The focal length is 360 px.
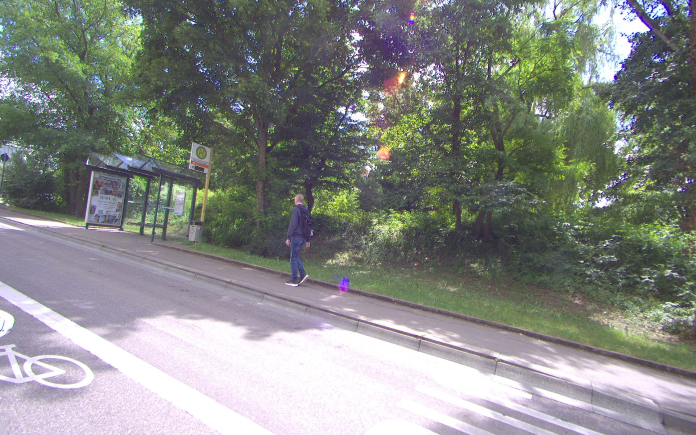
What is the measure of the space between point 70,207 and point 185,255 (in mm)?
17450

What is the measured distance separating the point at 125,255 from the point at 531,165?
520 inches

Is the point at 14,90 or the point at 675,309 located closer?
the point at 675,309

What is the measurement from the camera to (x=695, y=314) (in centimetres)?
772

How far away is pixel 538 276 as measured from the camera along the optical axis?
35.6ft

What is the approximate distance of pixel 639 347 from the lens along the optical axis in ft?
19.2

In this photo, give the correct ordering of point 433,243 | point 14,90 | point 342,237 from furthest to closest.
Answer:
point 14,90
point 342,237
point 433,243

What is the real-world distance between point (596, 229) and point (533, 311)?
6.67 m

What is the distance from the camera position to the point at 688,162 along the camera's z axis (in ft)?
24.6

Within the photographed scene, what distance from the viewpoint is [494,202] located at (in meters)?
10.1

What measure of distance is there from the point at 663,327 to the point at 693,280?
9.10 ft

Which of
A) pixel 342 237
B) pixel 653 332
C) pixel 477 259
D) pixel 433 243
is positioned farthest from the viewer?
pixel 342 237

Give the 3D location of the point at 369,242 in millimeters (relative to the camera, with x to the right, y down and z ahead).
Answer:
(839, 608, 14673)

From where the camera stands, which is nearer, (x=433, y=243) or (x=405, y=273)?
(x=405, y=273)

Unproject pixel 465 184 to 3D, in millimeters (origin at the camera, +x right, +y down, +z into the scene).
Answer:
(3595, -1272, 11106)

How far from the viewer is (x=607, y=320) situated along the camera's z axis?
8.22 metres

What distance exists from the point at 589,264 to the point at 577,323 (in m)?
4.14

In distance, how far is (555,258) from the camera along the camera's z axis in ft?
36.2

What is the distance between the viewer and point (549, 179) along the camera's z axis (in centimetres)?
1206

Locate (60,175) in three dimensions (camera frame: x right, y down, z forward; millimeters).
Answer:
(-20381, -3496, 25252)

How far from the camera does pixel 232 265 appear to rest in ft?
31.0

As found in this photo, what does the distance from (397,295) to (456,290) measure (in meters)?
3.08

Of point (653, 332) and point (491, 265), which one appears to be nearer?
point (653, 332)
